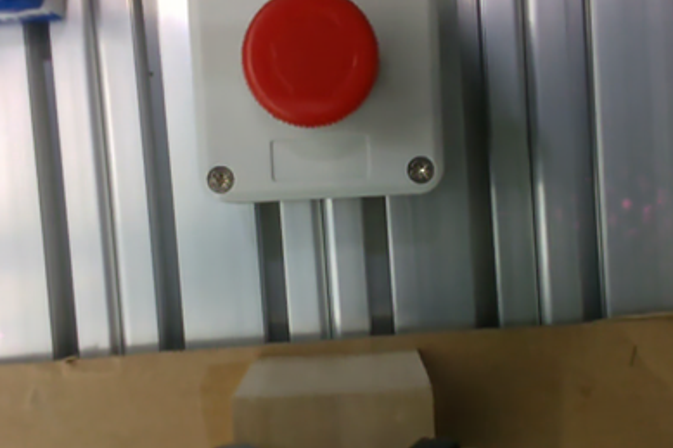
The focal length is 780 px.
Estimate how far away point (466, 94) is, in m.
0.288
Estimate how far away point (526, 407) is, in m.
0.287
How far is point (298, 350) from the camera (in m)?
0.288
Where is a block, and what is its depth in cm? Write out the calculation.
Location: (331, 402)
Edges: (234, 423), (433, 411)
Span in the image = sqrt((433 - 234)**2 + (423 - 411)**2) = 199 px
Physical span ~ 5.3 cm
Distance = focal length * physical span / span in the image = 780 * 5.3 / 199 = 20.8 cm
